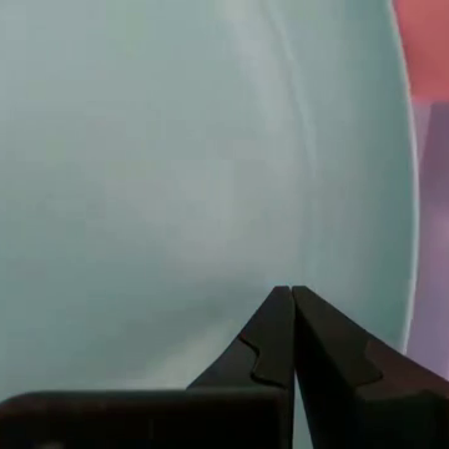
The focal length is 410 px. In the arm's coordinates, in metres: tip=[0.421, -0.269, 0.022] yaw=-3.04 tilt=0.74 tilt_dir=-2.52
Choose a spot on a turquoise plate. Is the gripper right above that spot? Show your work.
Turquoise plate: pixel (130, 160)
Spot straight below the gripper: (243, 290)
Offset right in the image ~ -0.034 m
Offset up in the image ~ 0.037 m
Image right, in the arm's axes = (cos(yaw), sin(yaw)) = (cos(-3.04), sin(-3.04)) = (-0.995, -0.101)
Image up, in the arm's axes = (-sin(yaw), cos(yaw)) = (0.101, -0.995)
Move = offset right * image right + offset up * image up = -0.034 * (-0.995, -0.101) + 0.037 * (0.101, -0.995) = (0.038, -0.033) m
New position = tip + move = (0.421, -0.269) + (0.038, -0.033) = (0.459, -0.302) m
Distance to move = sqrt(0.038**2 + (-0.033)**2) = 0.050 m
Lined up (within 0.02 m)? 0.050 >= 0.02, so no
